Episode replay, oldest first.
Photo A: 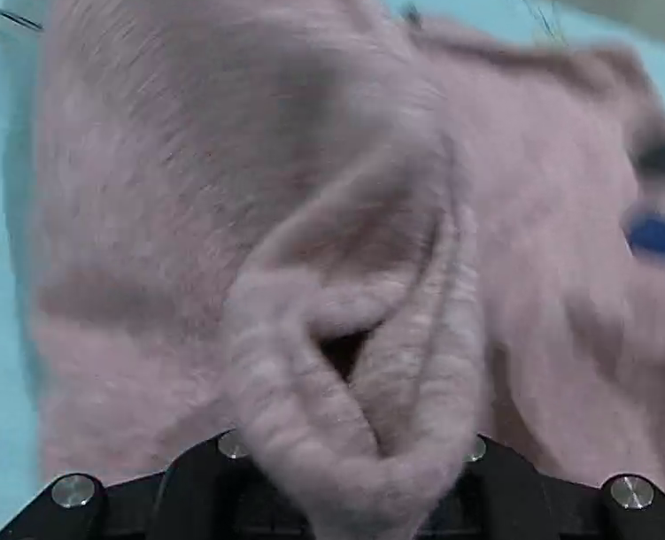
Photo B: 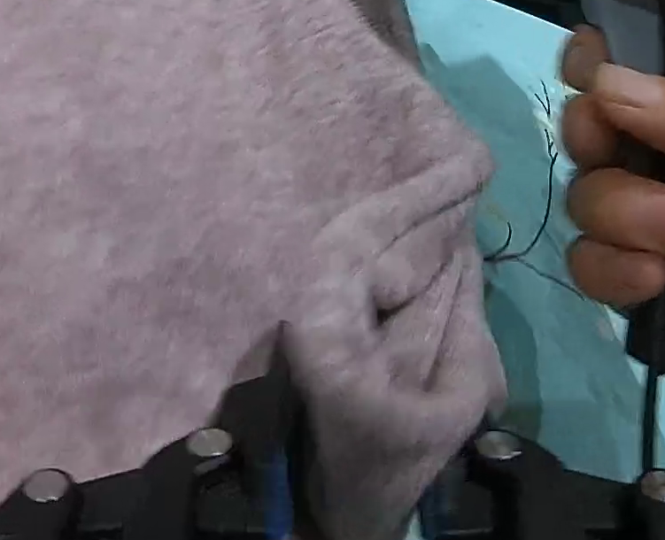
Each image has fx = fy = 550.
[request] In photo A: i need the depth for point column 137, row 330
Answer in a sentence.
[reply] The z-distance from the camera to point column 137, row 330 is 12.6 centimetres.
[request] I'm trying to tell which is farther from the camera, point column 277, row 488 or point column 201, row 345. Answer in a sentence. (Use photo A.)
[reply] Between point column 201, row 345 and point column 277, row 488, the one that lies farther from the camera is point column 201, row 345.
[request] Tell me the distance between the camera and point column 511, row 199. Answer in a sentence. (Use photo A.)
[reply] The distance from the camera to point column 511, row 199 is 21.9 centimetres.
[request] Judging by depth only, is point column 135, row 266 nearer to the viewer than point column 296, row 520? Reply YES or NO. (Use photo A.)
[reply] NO.
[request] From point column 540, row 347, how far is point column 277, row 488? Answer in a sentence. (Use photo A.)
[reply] The vector from point column 540, row 347 to point column 277, row 488 has a length of 13.4 centimetres.
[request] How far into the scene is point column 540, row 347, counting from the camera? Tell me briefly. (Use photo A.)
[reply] The scene depth at point column 540, row 347 is 18.4 centimetres.
